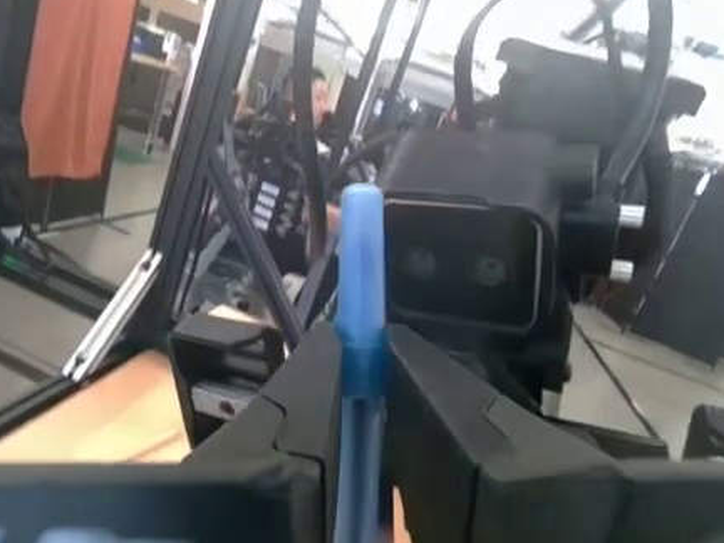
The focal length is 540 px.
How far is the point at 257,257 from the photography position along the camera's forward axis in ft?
1.832

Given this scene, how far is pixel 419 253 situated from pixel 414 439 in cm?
8.8

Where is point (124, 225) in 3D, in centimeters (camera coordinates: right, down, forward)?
(-146.1, -28.4, 322.7)

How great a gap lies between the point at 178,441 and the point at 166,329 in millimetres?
156

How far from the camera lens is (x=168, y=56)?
3356mm

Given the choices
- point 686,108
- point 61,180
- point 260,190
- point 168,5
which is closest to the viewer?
point 686,108

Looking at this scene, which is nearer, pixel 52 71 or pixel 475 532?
pixel 475 532

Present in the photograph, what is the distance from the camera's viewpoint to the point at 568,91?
204 mm

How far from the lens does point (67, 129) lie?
254.2 centimetres

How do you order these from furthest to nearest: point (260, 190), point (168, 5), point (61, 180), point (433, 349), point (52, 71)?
1. point (168, 5)
2. point (61, 180)
3. point (52, 71)
4. point (260, 190)
5. point (433, 349)

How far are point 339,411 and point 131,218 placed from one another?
3.623 meters

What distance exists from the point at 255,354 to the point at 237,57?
0.403 meters

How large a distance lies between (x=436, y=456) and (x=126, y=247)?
3.152 m

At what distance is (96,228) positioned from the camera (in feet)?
9.846

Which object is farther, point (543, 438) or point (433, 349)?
point (433, 349)

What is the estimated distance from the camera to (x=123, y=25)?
2661 mm

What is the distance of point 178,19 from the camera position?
3312 millimetres

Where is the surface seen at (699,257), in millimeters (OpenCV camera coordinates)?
(2676, -115, 4567)

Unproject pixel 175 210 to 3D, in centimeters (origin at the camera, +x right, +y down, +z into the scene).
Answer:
(-19.3, -6.3, 54.7)

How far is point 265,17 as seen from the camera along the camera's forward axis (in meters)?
0.520

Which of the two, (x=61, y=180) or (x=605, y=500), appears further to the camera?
(x=61, y=180)

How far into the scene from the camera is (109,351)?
0.525m

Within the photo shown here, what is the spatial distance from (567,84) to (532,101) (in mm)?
13
